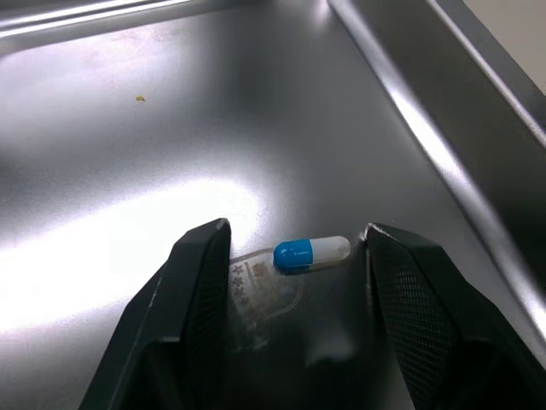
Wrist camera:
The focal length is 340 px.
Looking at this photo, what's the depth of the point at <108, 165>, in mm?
108mm.
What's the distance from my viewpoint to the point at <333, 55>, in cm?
13.6cm.
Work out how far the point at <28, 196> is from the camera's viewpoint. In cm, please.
10.2cm.
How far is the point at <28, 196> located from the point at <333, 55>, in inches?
4.8in.
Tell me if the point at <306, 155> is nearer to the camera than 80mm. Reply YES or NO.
NO.
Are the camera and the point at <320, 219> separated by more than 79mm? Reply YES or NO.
YES.
